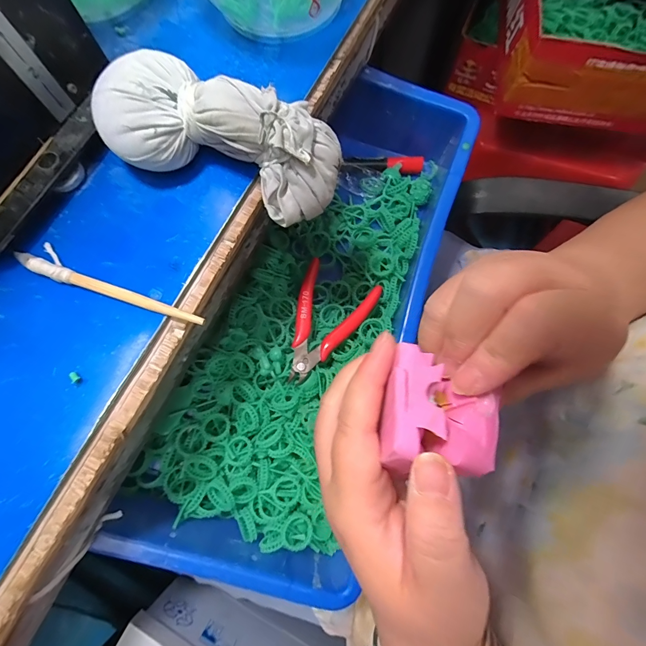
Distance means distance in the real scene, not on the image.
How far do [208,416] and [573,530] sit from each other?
0.822 ft

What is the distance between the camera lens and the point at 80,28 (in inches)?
7.36

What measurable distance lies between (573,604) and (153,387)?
0.740ft

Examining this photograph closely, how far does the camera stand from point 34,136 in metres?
0.191

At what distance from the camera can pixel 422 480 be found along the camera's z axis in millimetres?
117

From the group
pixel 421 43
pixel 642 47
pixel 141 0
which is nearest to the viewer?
pixel 141 0

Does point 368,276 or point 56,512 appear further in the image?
point 368,276

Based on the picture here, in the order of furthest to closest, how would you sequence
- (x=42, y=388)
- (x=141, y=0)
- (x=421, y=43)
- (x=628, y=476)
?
(x=421, y=43) → (x=141, y=0) → (x=42, y=388) → (x=628, y=476)

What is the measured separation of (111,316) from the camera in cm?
18.8

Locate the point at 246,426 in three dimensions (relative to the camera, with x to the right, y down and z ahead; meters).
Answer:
(-0.065, 0.089, 0.289)

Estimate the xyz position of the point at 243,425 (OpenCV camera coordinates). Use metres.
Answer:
(-0.069, 0.088, 0.289)

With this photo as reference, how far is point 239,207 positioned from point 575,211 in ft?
1.183

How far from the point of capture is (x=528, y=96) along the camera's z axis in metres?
0.409

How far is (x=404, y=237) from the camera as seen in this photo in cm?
32.8

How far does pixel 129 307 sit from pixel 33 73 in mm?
131

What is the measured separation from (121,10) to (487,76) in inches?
19.52

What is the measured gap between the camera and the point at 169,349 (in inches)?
7.43

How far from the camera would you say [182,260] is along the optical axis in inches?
7.72

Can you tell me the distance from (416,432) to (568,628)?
0.122m

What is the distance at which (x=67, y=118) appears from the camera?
0.663ft

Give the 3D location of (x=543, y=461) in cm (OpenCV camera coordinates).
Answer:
(13.3, 8.3, 20.2)

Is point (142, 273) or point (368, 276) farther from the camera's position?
point (368, 276)

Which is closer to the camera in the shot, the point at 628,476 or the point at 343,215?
the point at 628,476
